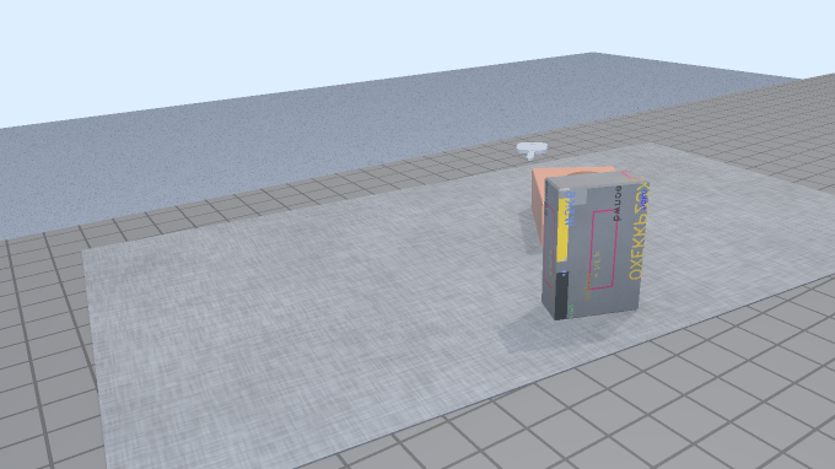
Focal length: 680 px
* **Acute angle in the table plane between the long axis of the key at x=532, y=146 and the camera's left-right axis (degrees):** 78
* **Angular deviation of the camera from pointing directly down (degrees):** 68
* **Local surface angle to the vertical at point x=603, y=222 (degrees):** 0
